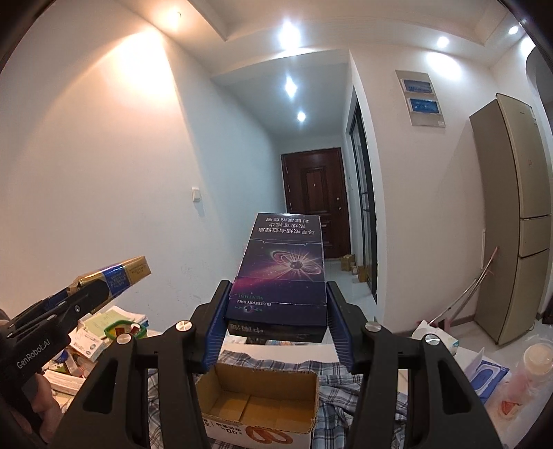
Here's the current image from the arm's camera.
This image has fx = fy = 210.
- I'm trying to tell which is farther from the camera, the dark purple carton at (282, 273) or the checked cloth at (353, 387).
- the checked cloth
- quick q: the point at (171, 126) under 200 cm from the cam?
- yep
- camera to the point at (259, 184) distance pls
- approx. 271 cm
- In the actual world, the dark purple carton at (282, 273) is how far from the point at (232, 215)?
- approx. 185 cm
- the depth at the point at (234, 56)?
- approx. 133 cm
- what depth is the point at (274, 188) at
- approx. 343 cm
